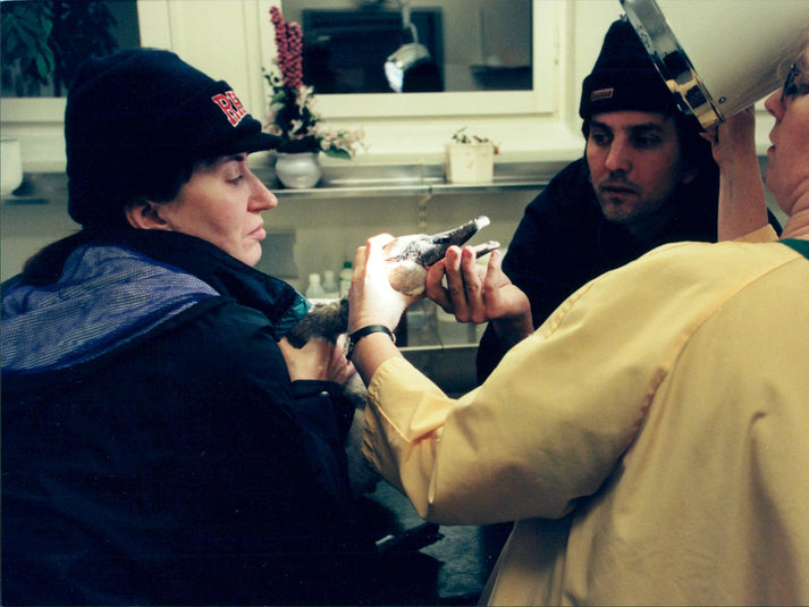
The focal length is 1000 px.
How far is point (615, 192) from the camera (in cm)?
179.1
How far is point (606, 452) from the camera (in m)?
1.126
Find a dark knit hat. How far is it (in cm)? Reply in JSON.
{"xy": [146, 128], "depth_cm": 138.0}
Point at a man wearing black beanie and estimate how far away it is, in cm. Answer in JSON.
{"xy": [613, 187], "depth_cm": 178.9}
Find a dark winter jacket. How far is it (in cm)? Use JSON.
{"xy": [583, 244], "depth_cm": 187.6}
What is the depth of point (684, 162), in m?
1.771
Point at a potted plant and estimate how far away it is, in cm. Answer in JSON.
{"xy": [301, 114], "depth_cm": 242.1}
